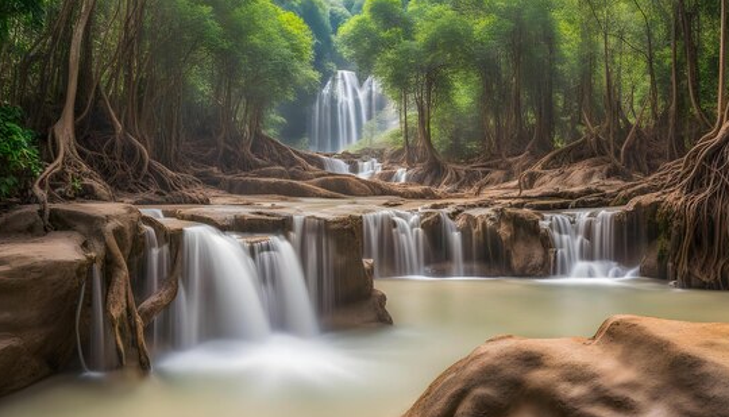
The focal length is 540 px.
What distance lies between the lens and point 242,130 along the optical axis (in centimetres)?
2389

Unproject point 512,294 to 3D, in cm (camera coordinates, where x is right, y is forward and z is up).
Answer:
(236, 859, -138)

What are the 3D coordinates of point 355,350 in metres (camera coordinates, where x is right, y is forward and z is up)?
(-0.09, 5.50, -1.45)

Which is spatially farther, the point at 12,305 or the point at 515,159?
the point at 515,159

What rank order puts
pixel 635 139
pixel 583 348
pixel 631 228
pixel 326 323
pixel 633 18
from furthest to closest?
1. pixel 633 18
2. pixel 635 139
3. pixel 631 228
4. pixel 326 323
5. pixel 583 348

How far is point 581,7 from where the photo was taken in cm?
1866

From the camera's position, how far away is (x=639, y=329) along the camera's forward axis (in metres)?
2.54

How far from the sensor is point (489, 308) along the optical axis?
7618 mm

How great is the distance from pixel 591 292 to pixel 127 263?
706 centimetres

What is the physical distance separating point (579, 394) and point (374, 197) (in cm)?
1615

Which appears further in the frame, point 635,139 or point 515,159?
point 515,159

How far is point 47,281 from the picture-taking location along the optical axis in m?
4.20

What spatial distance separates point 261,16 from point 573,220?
1465 cm

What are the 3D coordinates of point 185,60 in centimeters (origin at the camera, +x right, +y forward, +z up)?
(-585, 1778, 485)

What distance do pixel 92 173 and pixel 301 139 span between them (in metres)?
29.5

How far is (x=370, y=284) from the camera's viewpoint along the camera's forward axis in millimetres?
7033

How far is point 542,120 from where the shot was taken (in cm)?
2141

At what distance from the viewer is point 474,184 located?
67.8 ft

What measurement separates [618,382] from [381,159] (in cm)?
2825

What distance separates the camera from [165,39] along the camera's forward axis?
16852 millimetres

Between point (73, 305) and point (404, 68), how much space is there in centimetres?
1991

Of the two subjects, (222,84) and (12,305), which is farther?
(222,84)

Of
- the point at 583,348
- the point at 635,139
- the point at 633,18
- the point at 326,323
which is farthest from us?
the point at 633,18
